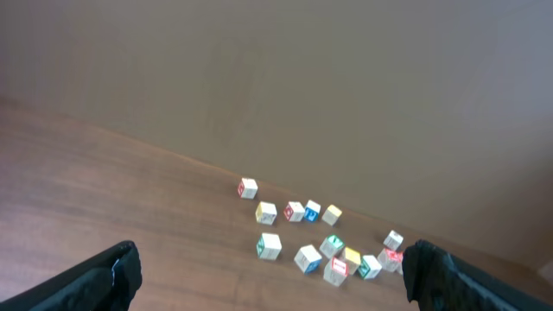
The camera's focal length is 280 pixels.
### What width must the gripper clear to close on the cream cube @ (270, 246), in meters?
Approx. 0.040 meters.

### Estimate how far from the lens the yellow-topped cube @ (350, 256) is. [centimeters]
Approx. 51.1 centimeters.

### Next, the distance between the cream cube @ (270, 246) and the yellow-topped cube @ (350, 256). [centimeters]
Approx. 16.1 centimeters.

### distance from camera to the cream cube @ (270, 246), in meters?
Approx. 0.452 meters.

